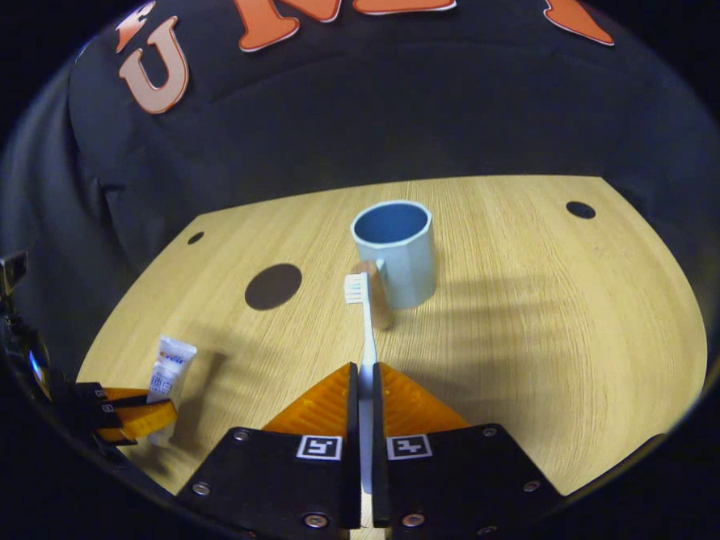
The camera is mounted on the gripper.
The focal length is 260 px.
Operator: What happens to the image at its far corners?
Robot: The corners darken to black around a rounded, fisheye-like view.
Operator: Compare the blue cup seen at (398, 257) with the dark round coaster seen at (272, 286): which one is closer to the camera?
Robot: The blue cup.
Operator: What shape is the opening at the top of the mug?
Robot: The mug's opening is roughly round.
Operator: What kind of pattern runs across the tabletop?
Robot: It has a fine, streaky wood grain.
